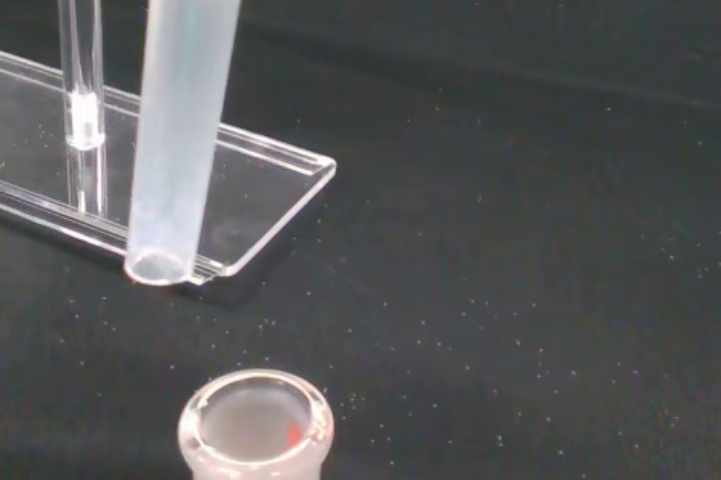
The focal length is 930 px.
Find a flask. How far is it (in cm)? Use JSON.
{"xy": [255, 439], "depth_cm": 16.8}
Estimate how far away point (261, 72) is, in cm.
50.7
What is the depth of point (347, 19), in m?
0.586
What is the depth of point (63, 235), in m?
0.360
